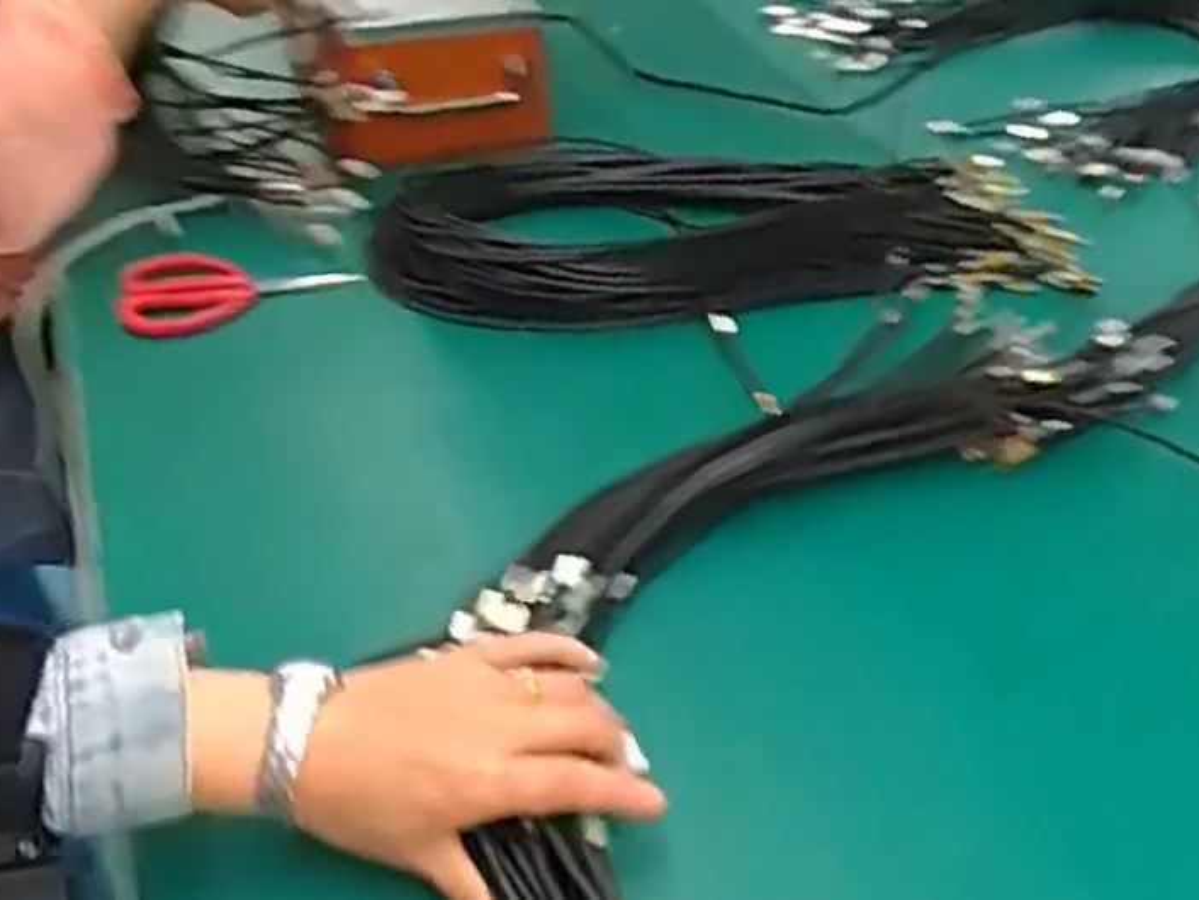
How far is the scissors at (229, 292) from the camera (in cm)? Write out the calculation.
Edges: (115, 317), (365, 275)
Physical size parallel to the image plane: about 16.9 cm
Size in the image = sqrt((365 - 115)^2 + (317 - 275)^2) = 254 px
Focal length: about 1120 px
Depth = focal length * physical size / size in the image = 1120 * 16.9 / 254 = 74.5 cm
